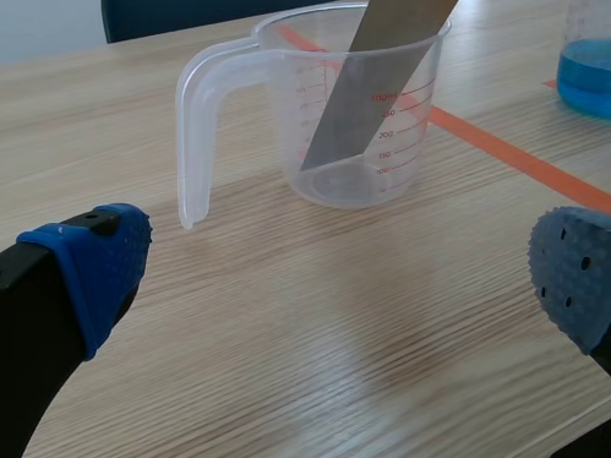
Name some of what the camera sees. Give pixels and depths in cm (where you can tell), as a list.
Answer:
- grey metal plate (388, 42): 20.0 cm
- beaker (359, 102)

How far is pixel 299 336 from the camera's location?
0.194 m

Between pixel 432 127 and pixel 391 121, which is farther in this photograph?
pixel 432 127

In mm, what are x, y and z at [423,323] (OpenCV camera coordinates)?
(47, 38, 195)

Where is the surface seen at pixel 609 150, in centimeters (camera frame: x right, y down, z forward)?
(18.6, -4.9, 29.8)

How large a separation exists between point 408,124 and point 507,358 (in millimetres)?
116

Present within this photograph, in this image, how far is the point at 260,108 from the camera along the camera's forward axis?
1.269 feet

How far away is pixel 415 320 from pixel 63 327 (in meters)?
0.145

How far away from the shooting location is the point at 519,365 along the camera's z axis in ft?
0.579

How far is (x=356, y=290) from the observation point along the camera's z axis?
0.698 feet

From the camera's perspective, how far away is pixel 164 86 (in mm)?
443

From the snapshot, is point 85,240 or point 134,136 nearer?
point 85,240

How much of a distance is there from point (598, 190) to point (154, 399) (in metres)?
0.246

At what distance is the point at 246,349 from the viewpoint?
0.190 m

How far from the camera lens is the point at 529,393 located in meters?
0.167

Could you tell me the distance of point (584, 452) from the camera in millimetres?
367

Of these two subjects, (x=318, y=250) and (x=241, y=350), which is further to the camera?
(x=318, y=250)

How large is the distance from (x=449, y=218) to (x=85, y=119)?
304mm
